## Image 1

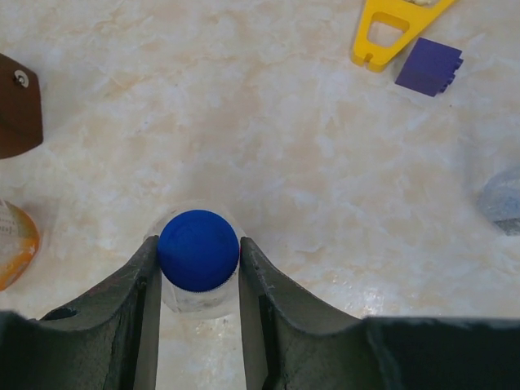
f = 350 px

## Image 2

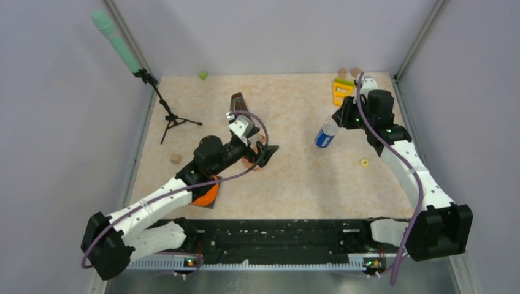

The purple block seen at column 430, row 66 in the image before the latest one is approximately 42 mm in width.
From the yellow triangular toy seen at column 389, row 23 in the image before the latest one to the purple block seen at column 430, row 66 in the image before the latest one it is 74 mm.
